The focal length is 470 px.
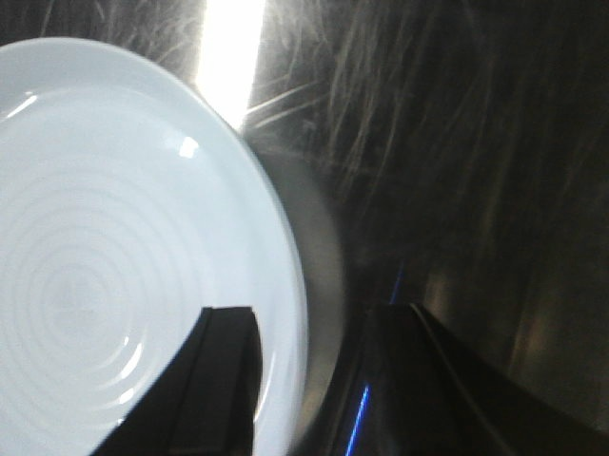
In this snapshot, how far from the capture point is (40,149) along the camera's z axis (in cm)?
18.8

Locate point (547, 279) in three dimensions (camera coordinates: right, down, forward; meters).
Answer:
(0.071, 0.020, 0.139)

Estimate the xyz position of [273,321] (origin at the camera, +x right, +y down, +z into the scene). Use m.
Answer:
(-0.010, 0.037, 0.158)

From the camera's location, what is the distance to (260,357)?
107mm

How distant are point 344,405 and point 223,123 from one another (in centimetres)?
10.3

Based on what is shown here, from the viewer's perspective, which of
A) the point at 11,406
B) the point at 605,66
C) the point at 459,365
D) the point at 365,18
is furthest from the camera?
the point at 11,406

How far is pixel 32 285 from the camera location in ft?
0.614

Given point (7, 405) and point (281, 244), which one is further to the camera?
point (7, 405)

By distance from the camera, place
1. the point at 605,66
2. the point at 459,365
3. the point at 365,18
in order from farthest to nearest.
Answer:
1. the point at 365,18
2. the point at 605,66
3. the point at 459,365

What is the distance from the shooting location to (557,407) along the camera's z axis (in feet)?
0.468

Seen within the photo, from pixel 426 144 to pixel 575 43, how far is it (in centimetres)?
5.1

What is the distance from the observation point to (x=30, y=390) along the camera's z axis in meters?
0.185

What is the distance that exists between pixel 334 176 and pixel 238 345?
0.261 feet

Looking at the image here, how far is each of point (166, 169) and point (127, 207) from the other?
0.021 metres

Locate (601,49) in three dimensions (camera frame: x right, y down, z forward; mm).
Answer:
(86, -47, 137)

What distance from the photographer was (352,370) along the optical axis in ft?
0.507

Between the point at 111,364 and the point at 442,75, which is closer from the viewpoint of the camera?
the point at 442,75

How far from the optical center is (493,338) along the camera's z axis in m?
0.143

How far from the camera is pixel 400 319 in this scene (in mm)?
98

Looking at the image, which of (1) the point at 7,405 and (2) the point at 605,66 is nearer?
(2) the point at 605,66

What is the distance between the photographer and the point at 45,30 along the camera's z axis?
194 millimetres

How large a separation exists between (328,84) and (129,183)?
82 mm

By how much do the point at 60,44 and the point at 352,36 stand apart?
0.332 feet
